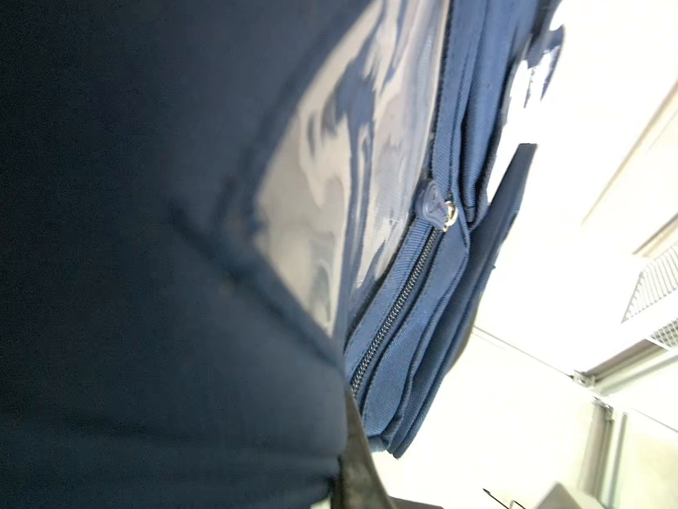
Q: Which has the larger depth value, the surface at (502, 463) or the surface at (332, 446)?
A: The surface at (502, 463)
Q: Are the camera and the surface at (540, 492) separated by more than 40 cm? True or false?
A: True
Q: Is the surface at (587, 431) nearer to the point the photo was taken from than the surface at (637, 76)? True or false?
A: False
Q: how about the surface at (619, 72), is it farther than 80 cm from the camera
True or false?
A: False
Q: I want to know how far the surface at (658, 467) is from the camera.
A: 68 cm
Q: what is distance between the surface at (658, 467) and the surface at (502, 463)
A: 30 cm
